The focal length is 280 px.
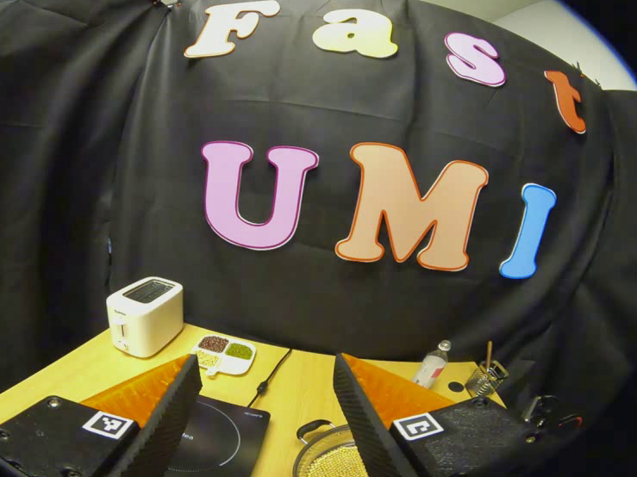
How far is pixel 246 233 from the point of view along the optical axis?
2.270ft

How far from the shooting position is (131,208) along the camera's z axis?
0.69m

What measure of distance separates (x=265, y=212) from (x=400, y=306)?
1.452ft

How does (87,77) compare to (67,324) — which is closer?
(87,77)

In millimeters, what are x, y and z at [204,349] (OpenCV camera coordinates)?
(-282, 330, 616)

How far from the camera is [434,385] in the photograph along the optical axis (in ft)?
1.97

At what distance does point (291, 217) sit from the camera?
662mm

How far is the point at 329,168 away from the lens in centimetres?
62.8

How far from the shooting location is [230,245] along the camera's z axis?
712 mm

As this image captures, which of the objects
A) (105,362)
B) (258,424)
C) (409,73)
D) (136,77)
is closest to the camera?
(258,424)

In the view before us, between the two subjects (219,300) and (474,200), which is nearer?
(474,200)

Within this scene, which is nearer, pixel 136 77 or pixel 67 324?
pixel 67 324

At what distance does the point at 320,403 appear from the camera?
518mm

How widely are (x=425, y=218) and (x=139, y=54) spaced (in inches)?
42.85

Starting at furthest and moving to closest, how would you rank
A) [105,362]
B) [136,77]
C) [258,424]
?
1. [136,77]
2. [105,362]
3. [258,424]

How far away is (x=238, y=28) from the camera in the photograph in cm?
59.0

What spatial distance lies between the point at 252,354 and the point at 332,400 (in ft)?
0.82

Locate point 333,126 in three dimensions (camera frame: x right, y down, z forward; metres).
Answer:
(0.044, -0.301, 0.611)

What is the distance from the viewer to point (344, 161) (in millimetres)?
620

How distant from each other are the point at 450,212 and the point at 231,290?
2.047ft

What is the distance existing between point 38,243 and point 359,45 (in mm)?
1087

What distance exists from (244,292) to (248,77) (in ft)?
2.24

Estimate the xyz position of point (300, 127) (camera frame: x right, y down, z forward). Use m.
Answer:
(-0.035, -0.305, 0.620)
